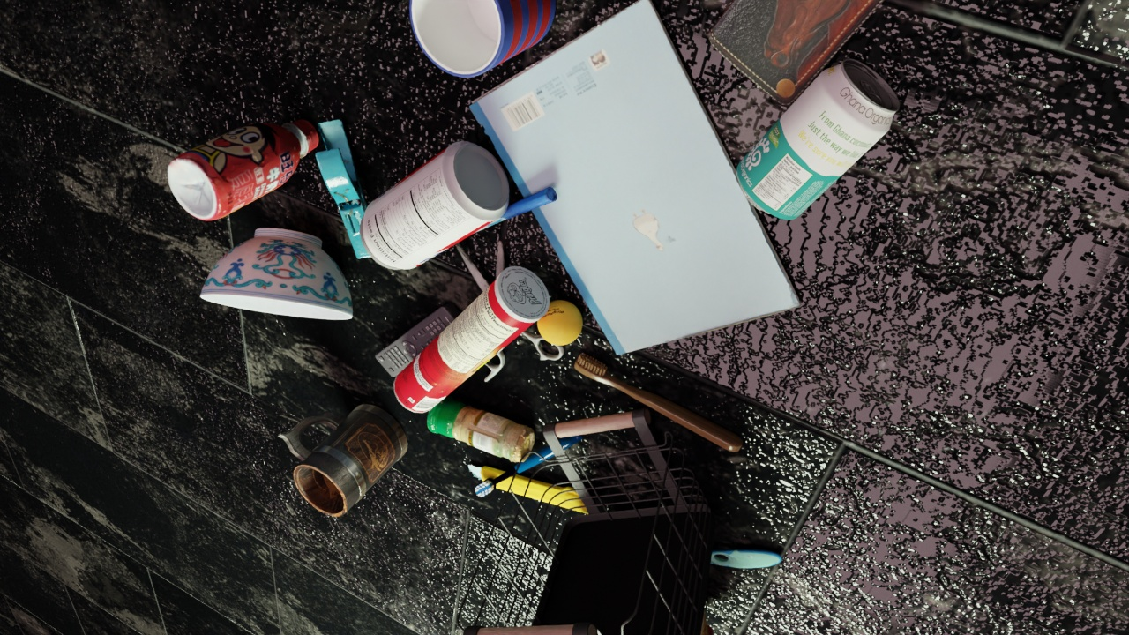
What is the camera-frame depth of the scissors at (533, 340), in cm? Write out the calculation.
Edges: (459, 245), (489, 380)
Physical size parallel to the image plane ≈ 13.2 cm
Size in the image = √((489 - 459)² + (380 - 245)²) = 138 px
Focal length ≈ 810 px
Depth = focal length · physical size / size in the image = 810 · 13.2 / 138 = 77.5 cm
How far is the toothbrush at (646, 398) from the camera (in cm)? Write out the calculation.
Edges: (576, 360), (742, 446)
Physical size parallel to the image plane ≈ 16.9 cm
Size in the image = √((742 - 576)² + (446 - 360)²) = 187 px
Depth = focal length · physical size / size in the image = 810 · 16.9 / 187 = 73.2 cm
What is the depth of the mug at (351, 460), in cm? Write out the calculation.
Edges: (295, 486), (395, 419)
Physical size parallel to the image plane ≈ 13.7 cm
Size in the image = √((395 - 295)² + (486 - 419)²) = 120 px
Depth = focal length · physical size / size in the image = 810 · 13.7 / 120 = 92.5 cm
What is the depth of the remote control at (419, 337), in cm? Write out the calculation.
Edges: (383, 368), (450, 309)
Physical size parallel to the image plane ≈ 9.2 cm
Size in the image = √((450 - 383)² + (368 - 309)²) = 89 px
Depth = focal length · physical size / size in the image = 810 · 9.2 / 89 = 83.7 cm
